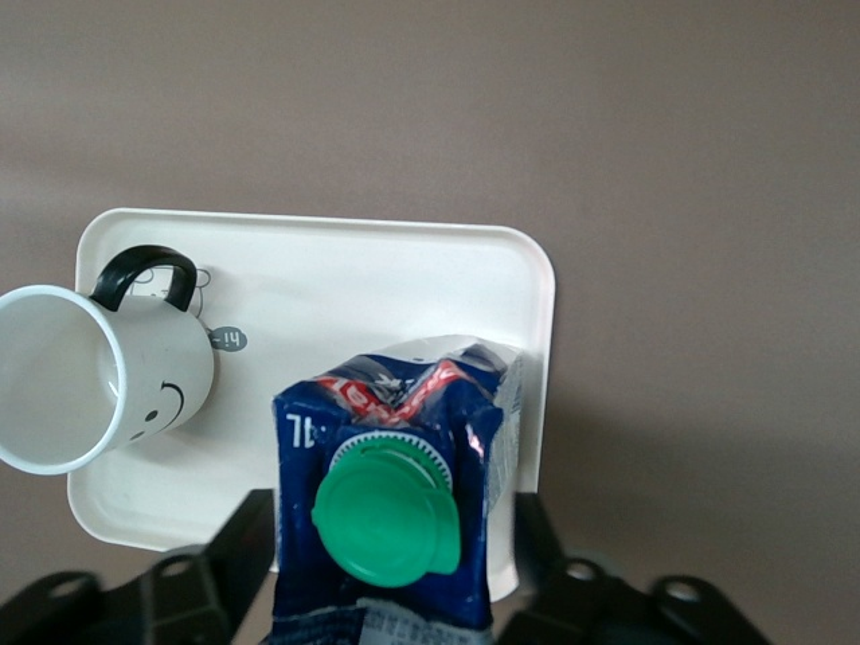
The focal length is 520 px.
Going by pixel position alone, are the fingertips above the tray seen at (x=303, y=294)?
No.
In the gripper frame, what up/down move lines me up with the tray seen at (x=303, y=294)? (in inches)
You'd move 2.3in up.
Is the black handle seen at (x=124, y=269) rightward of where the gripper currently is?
No.
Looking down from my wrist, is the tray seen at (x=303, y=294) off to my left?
Yes.
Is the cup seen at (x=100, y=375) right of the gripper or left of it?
Going by the photo, left.
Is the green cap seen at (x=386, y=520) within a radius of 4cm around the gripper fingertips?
No.
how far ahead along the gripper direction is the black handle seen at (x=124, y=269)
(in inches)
Still 4.5in.
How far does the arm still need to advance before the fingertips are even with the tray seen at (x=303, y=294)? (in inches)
About 6.6in.
